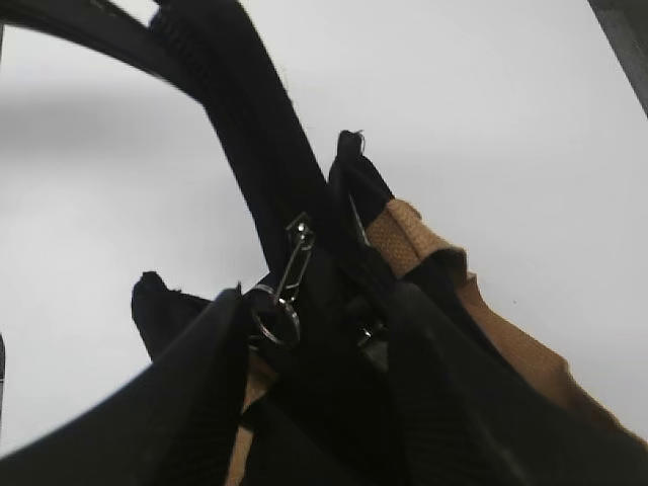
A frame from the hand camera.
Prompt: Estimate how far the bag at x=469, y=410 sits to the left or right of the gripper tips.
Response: Right: 20 mm

